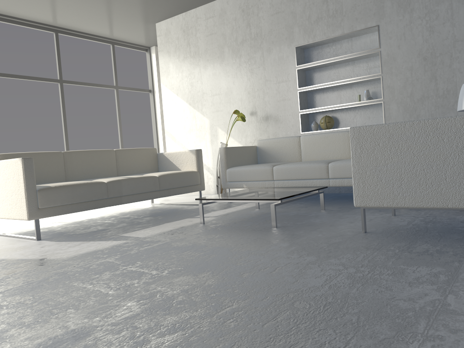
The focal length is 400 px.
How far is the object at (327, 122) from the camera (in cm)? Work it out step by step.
Edge pixels: (319, 122), (334, 122)
Actual span ≈ 16.6 cm
Apparent span = 334 - 319 = 15 px
Distance = focal length · actual span / apparent span = 400 · 16.6 / 15 = 442.7 cm
